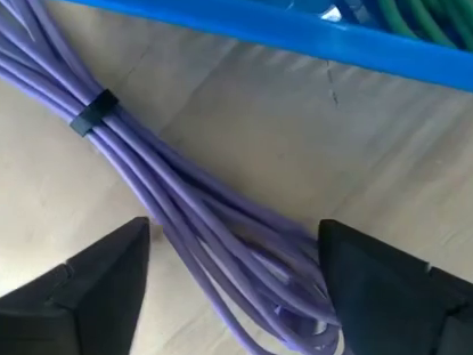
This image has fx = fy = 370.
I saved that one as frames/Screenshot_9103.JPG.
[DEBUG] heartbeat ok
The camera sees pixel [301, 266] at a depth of 4.2 inches.
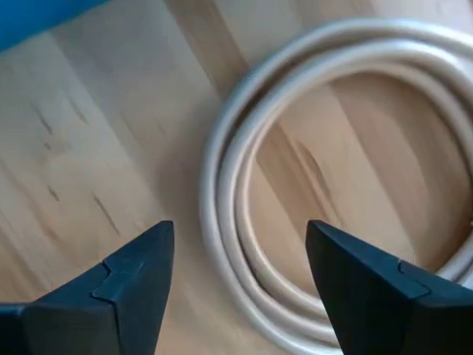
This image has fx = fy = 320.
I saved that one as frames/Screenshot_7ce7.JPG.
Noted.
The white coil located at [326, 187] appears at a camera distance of 5.4 inches.
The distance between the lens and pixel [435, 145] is 5.7 inches.
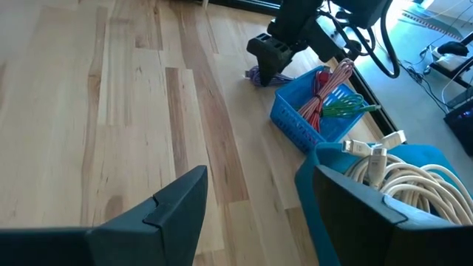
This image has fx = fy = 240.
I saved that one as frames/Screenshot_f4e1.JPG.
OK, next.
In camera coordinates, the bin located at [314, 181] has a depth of 4.1 inches.
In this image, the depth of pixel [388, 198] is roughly 2.9 inches.
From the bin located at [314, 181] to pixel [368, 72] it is 108.4 inches.
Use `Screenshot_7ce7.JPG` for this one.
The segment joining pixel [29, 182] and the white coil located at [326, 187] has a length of 4.7 inches.
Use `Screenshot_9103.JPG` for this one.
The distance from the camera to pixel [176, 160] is 3.8 inches.
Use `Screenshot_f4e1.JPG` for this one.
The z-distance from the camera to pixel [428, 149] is 14.7 inches.
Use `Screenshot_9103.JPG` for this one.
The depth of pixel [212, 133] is 4.0 inches.
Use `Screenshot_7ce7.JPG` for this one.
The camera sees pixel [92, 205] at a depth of 4.8 inches.
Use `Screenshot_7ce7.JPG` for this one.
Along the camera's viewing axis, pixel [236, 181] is 5.1 inches out.
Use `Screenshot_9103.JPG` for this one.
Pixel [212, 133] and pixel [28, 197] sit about 2.2 inches from each other.
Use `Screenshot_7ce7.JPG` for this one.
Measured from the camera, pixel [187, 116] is 4.9 inches away.
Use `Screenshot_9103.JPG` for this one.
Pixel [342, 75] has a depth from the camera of 4.1 inches.
